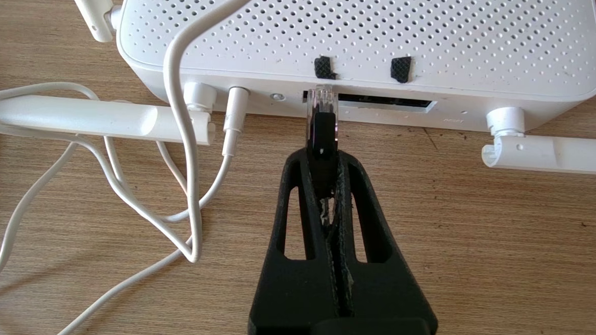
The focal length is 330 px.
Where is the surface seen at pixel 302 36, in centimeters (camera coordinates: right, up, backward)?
(0.2, 5.8, -14.9)

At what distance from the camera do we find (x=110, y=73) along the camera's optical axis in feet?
0.613

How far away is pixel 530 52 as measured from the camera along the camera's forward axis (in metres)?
0.149

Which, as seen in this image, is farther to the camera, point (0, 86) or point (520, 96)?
point (0, 86)

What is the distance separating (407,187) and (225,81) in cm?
10.4

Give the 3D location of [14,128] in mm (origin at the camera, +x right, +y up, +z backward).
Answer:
(-134, 18, -152)

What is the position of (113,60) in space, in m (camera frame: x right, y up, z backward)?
(-0.106, 0.061, -0.189)

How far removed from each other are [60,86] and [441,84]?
0.594 ft

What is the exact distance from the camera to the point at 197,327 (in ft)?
0.491

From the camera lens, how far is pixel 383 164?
174 millimetres

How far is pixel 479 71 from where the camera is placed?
146 mm

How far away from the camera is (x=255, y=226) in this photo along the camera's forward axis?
0.164m

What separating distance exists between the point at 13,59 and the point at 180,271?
16.1cm

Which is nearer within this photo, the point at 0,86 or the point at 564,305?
the point at 564,305

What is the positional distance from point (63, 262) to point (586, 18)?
275 millimetres

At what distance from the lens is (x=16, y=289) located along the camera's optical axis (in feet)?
0.506

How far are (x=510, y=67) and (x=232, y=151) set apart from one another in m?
0.128

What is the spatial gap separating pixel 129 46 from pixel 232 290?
0.400 feet

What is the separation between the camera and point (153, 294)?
15.4cm

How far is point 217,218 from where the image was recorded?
16.5 centimetres
